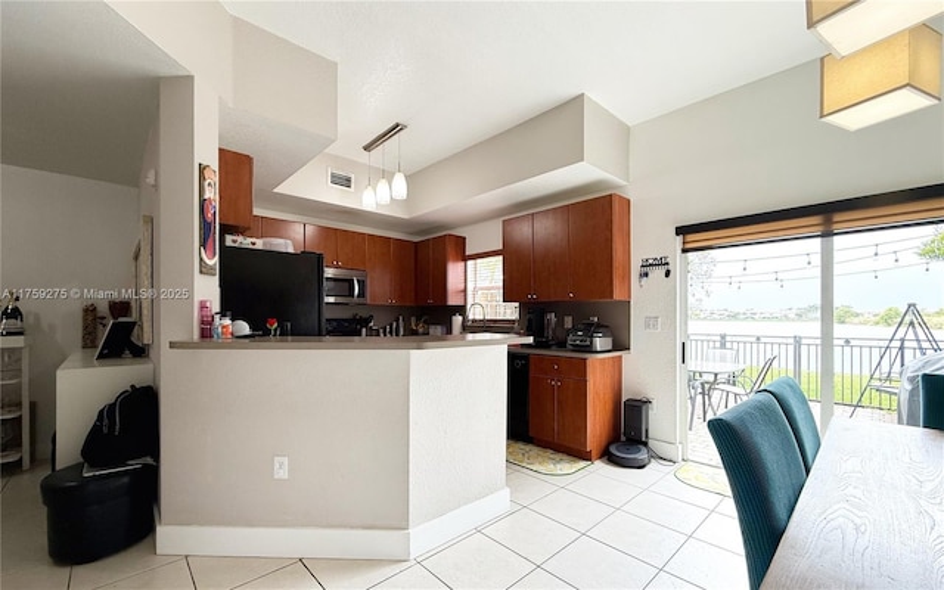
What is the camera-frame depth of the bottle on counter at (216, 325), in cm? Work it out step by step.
Edges: (216, 311), (216, 339)
Physical span across the line of sight ≈ 15.6 cm
Span in the image = 339 − 311 = 28 px
Focal length ≈ 380 px
Distance from the camera = focal length × physical span / span in the image = 380 × 15.6 / 28 = 211.7 cm
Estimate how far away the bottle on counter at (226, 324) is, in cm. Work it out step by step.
Edges: (225, 312), (226, 339)
Physical span across the line of sight ≈ 15.6 cm
Span in the image = √((226 − 225)² + (339 − 312)²) = 27 px
Distance from the camera = focal length × physical span / span in the image = 380 × 15.6 / 27 = 219.6 cm
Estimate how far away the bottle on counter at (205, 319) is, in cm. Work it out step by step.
Edges: (205, 299), (207, 338)
Physical span across the line of sight ≈ 21.4 cm
Span in the image = √((207 − 205)² + (338 − 299)²) = 39 px
Distance from the camera = focal length × physical span / span in the image = 380 × 21.4 / 39 = 208.5 cm
